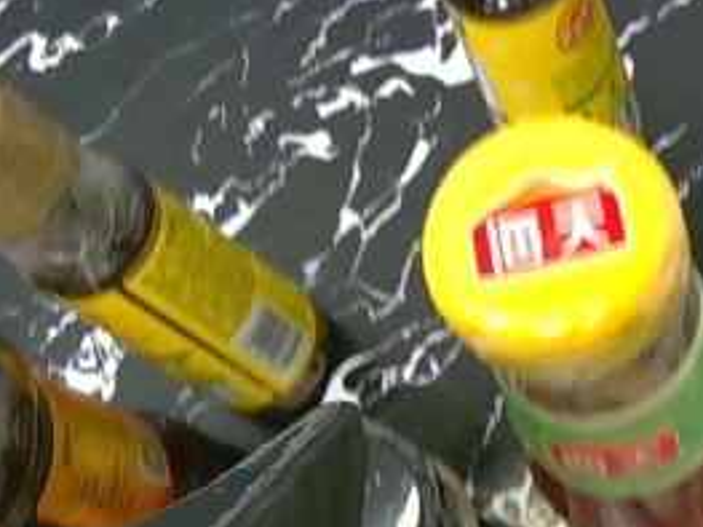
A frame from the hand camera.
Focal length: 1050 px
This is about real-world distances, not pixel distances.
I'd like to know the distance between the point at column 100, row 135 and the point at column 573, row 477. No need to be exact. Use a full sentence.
Measured in 3D, the distance from the point at column 100, row 135 to the point at column 573, row 477 is 12 in.
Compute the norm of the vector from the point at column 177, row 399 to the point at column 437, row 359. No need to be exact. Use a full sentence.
From the point at column 177, row 399 to the point at column 437, row 359 it is 4 in.
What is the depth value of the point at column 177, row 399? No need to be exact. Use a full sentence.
Judging by eye, the point at column 177, row 399 is 14 in from the camera.
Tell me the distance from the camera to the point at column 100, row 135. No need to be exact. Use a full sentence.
The distance from the camera to the point at column 100, row 135 is 17 in.
